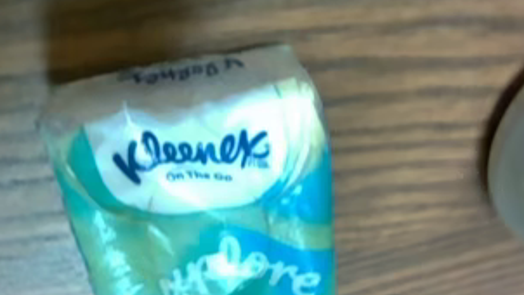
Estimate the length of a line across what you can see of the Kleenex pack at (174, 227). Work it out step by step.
Physical size ≈ 5.0 cm
Edge pixels: (82, 249), (331, 192)
Size in pixels = √((331 − 82)² + (249 − 192)²) = 255 px
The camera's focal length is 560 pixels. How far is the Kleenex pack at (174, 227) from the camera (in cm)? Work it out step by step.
Depth = focal length × physical size ÷ size in pixels = 560 × 5.0 ÷ 255 = 11.0 cm
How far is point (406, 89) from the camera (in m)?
0.135
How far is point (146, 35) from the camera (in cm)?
11.8
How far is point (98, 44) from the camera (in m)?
0.117
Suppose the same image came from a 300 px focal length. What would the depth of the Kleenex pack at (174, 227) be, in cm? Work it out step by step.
Depth = focal length × physical size ÷ size in pixels = 300 × 5.0 ÷ 255 = 5.9 cm
